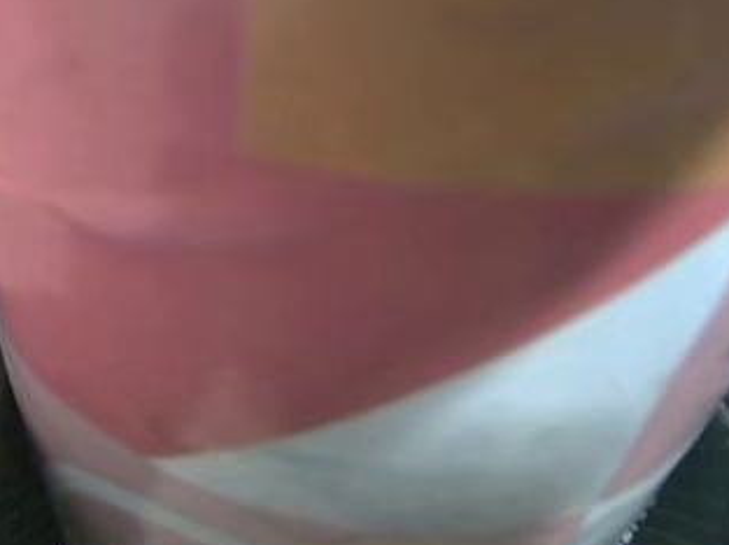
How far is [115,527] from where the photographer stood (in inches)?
2.57

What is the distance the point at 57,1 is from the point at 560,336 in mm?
37

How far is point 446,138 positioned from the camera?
5.0cm

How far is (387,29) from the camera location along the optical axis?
0.047 metres

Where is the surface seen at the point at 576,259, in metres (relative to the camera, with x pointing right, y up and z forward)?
(0.012, 0.001, 0.057)

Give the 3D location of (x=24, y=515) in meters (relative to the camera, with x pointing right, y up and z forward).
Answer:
(-0.025, -0.018, 0.066)

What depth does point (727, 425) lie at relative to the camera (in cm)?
7.0

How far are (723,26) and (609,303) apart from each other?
1.9 centimetres

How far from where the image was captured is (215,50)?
48 mm

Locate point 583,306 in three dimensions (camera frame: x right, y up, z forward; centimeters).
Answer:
(1.3, -0.2, 6.0)

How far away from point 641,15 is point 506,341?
2.2 centimetres

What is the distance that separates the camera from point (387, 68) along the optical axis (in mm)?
48

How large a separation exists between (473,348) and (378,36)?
22 mm

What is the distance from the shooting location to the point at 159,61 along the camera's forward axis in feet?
0.159

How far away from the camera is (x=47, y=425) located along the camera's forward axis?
0.206ft

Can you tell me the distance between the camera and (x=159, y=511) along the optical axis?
0.061 m
